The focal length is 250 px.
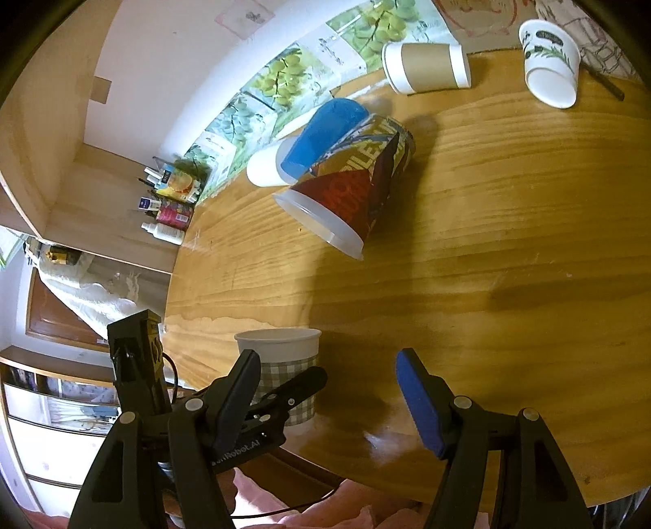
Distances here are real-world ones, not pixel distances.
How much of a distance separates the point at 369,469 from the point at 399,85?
0.37 metres

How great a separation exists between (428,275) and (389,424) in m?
0.12

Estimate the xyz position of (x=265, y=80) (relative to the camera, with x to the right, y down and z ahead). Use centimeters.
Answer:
(-11.4, -36.7, 32.3)

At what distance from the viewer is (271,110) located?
0.40m

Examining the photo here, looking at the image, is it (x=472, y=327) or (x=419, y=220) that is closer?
(x=472, y=327)

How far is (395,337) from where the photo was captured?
7.32 inches

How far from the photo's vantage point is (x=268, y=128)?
1.374 ft

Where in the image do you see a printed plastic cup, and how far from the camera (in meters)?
(350,191), 0.162 meters

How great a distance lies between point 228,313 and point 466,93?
41.7 centimetres

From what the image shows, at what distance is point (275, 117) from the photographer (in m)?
0.41

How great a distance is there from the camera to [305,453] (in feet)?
0.70

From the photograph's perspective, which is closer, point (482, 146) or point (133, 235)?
point (482, 146)

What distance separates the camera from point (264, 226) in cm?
33.4

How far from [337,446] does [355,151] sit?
9.58 inches

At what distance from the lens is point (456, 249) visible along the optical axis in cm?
16.8

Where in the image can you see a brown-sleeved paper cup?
(427, 67)

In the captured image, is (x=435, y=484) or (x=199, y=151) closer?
(x=435, y=484)

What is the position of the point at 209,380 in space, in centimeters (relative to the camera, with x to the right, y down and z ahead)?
(-19.7, 15.3, 35.9)

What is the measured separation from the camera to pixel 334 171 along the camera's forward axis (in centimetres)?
16.2
